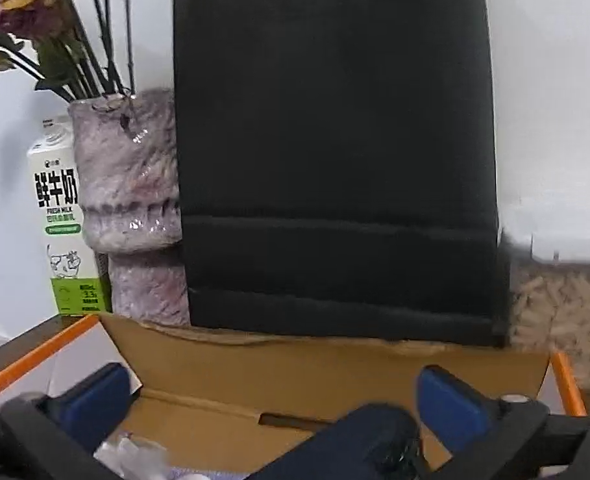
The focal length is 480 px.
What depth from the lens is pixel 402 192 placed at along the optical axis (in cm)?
32.9

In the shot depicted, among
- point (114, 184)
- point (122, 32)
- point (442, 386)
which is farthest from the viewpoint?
point (122, 32)

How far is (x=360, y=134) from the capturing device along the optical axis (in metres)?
0.33

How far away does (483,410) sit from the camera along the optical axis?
3.92 inches

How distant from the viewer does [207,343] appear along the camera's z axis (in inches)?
13.01

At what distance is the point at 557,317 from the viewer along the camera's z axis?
0.31m

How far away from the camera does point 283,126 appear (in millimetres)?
357

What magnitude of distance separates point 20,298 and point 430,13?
795 millimetres

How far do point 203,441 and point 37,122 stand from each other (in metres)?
0.55

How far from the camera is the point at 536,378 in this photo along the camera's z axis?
258 millimetres

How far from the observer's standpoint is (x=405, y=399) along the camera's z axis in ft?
0.95

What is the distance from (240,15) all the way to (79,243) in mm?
312

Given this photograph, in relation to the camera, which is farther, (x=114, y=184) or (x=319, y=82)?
(x=114, y=184)

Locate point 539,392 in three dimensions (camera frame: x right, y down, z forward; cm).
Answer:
(15.1, 9.2, 25.9)

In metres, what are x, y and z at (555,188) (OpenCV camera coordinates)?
(0.233, -0.047, 0.387)

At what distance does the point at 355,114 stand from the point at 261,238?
12.4cm

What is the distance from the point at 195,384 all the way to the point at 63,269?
274 mm

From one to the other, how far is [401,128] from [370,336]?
15.8 cm

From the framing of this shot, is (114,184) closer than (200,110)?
No

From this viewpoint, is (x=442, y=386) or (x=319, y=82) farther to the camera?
(x=319, y=82)

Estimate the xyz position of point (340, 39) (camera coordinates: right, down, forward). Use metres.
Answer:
(0.033, -0.142, 0.322)

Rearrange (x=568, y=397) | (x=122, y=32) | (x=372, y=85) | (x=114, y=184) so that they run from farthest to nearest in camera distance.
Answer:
(x=122, y=32) > (x=114, y=184) > (x=372, y=85) > (x=568, y=397)

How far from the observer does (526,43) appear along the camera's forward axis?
36.0 centimetres
